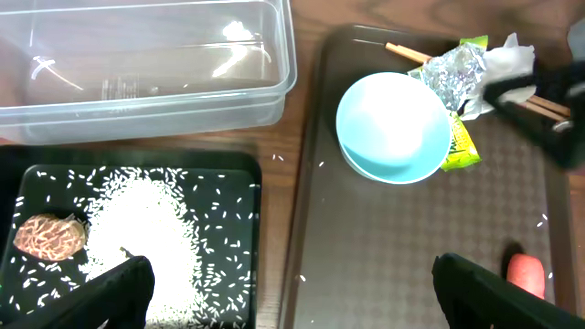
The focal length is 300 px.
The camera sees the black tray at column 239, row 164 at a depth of 33.1 centimeters.
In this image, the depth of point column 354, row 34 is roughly 38.3 centimeters.
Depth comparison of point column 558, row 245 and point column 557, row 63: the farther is point column 557, row 63.
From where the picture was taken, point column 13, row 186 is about 31.2 centimeters away.
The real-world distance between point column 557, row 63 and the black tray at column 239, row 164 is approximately 43.3 centimeters.
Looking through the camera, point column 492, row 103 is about 34.1 centimeters away.
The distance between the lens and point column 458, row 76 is 32.3 centimeters.
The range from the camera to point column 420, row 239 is 32.0 centimeters.
